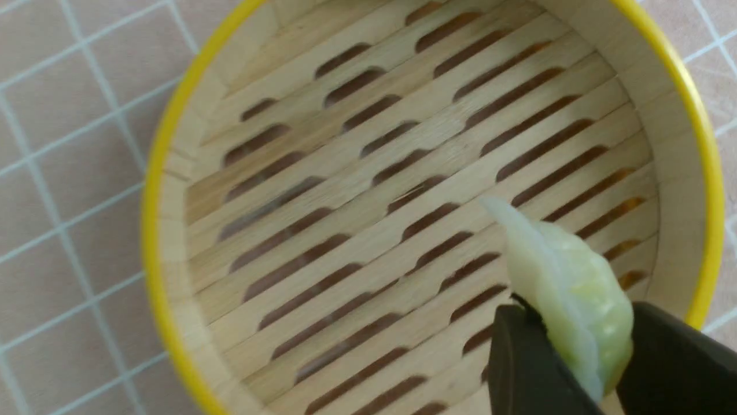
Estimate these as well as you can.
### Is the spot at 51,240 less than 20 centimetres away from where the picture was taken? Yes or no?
No.

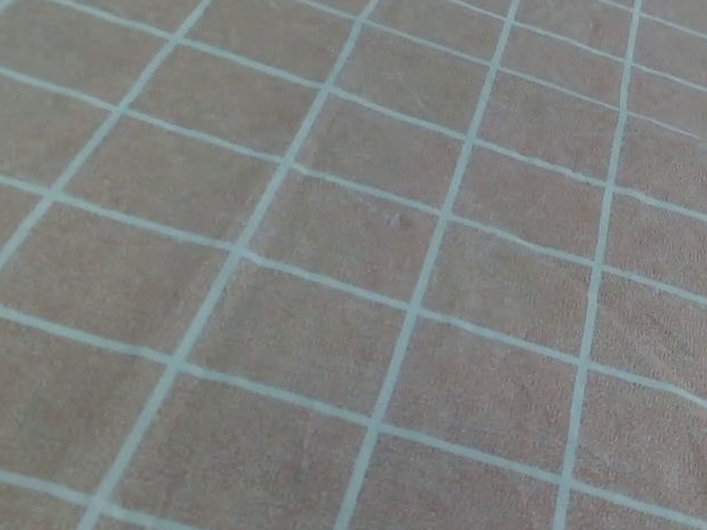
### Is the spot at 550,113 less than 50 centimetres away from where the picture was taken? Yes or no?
Yes.

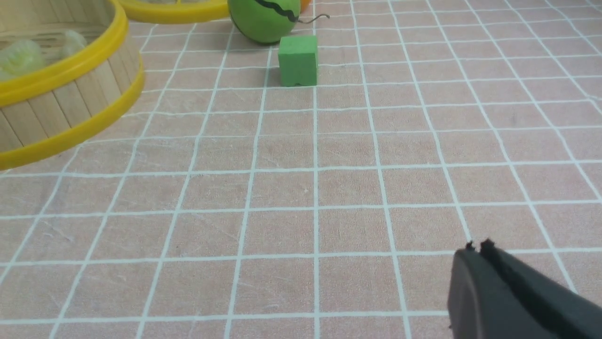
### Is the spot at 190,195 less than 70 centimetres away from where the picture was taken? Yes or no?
Yes.

